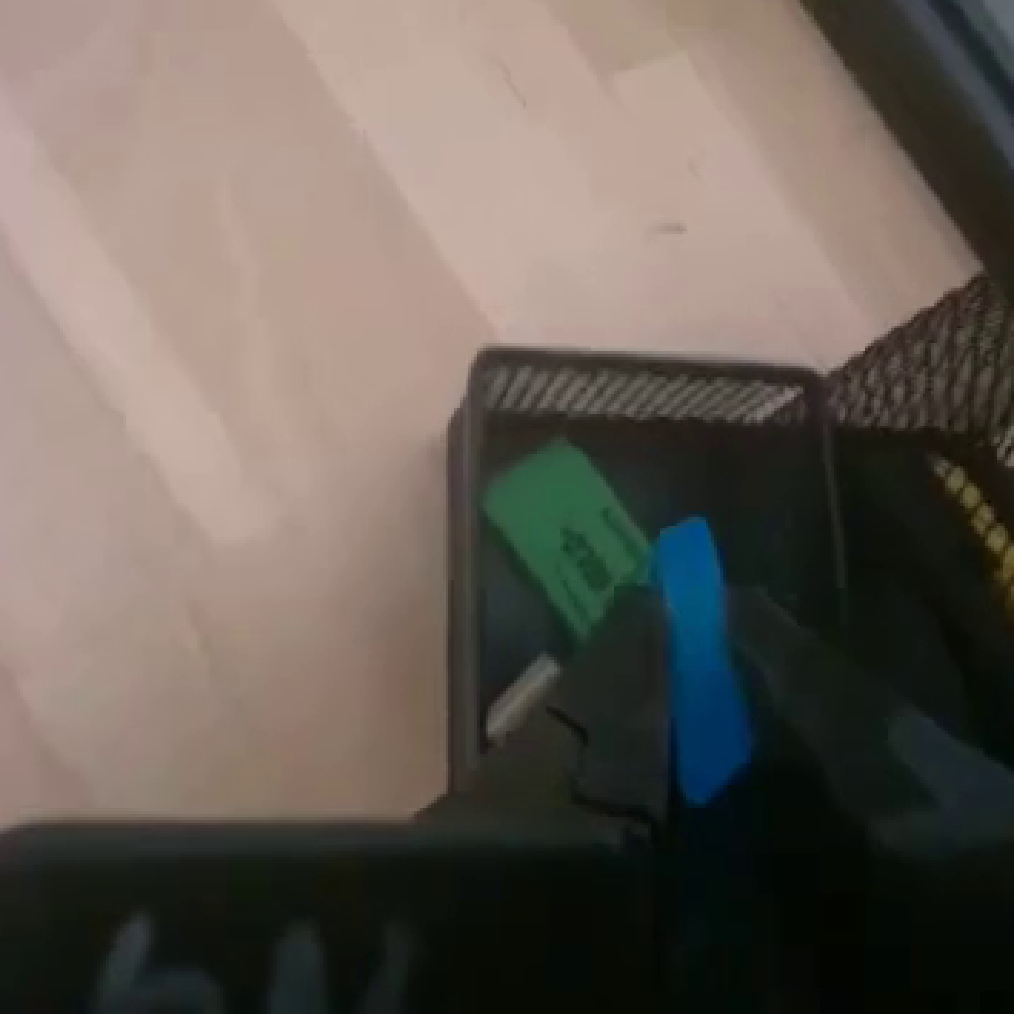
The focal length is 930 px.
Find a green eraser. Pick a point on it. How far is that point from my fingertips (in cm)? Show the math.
Where the fingertips would meet: at (678, 650), depth ≈ 10.9 cm
Green eraser: at (555, 512), depth ≈ 15.2 cm
Ahead = object depth − fingertip depth = 15.2 − 10.9 = 4.3 cm
Right of the fingertips ≈ -1.6 cm
Down from the fingertips ≈ -1.5 cm
Straight-line distance = √(ahead² + right² + down²) = √(4.3² + (-1.6)² + (-1.5)²) = 4.8 cm
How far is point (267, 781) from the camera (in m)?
0.142
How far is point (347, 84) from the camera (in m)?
0.168
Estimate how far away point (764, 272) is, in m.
0.182
